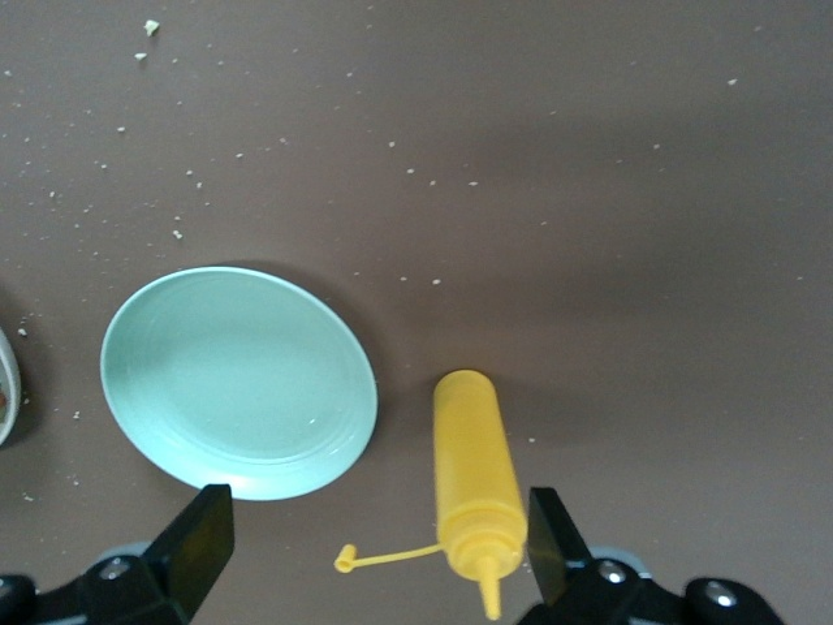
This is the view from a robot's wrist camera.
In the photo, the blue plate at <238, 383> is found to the left of the gripper.
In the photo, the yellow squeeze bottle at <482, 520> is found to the right of the gripper.
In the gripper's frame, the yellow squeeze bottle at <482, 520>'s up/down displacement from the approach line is 4 cm down.
